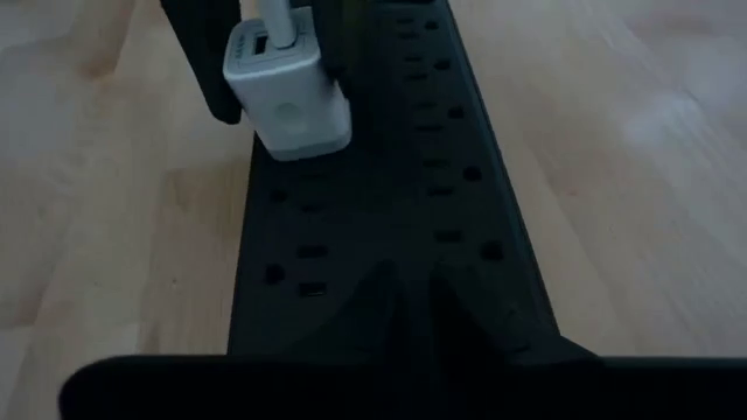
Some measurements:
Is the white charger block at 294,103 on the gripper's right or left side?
left

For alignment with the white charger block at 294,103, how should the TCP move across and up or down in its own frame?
36 mm left; 46 mm up

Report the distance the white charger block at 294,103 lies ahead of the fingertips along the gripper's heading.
roughly 30 mm

